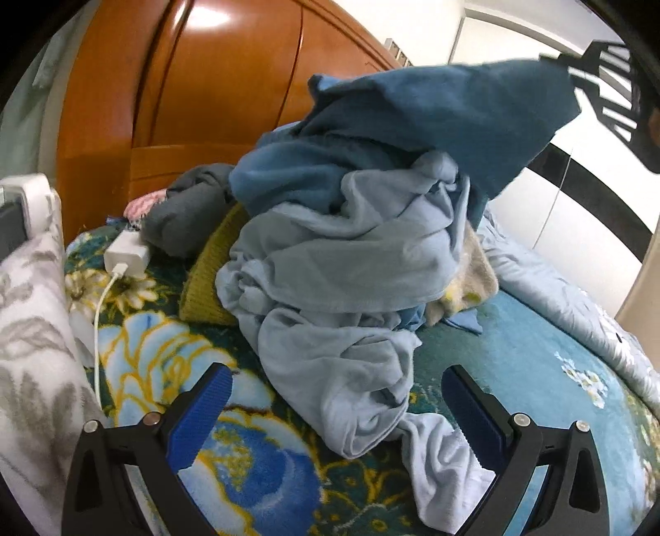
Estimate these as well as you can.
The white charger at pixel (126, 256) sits 18.9cm from the camera.
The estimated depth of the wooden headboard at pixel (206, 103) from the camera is 29.7cm.
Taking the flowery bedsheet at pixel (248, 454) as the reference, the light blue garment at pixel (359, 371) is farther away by 3.4cm.
